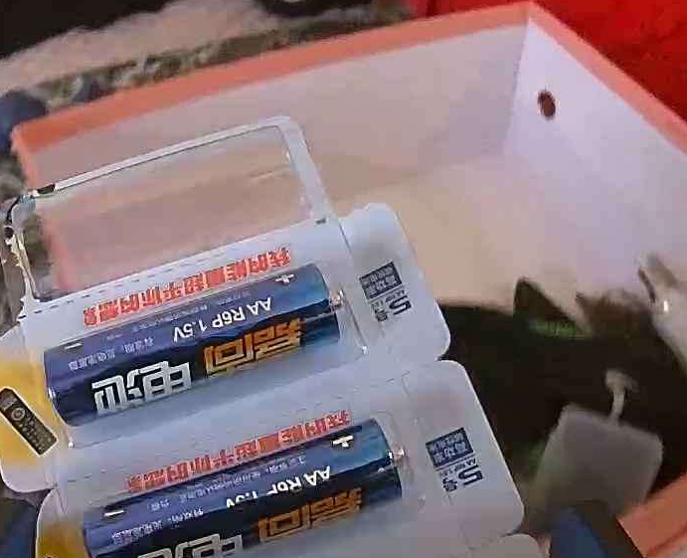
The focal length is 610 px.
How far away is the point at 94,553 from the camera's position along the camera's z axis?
0.097 metres

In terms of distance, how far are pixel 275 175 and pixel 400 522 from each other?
0.254 ft

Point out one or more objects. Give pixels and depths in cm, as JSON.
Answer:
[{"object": "batteries", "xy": [198, 354], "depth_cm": 11.4}, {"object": "blister pack", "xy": [267, 526], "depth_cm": 10.3}]

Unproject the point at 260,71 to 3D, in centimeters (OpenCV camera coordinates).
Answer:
(-4.7, -12.3, 35.9)

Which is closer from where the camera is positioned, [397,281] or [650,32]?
[397,281]

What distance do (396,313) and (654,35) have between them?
0.493 metres

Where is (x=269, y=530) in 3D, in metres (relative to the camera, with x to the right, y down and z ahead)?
(-0.012, 0.043, 0.103)

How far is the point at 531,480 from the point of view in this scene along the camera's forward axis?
0.327 m

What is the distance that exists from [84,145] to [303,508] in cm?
27.1

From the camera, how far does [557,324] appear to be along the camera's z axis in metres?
0.368

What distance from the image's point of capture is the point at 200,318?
0.379 feet

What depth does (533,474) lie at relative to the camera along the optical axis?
32.7cm

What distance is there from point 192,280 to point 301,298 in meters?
0.023

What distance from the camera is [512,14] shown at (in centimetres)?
42.9

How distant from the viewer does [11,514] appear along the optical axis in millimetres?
95

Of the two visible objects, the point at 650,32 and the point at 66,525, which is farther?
the point at 650,32

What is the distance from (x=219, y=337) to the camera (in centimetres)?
11.4

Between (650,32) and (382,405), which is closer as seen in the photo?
(382,405)
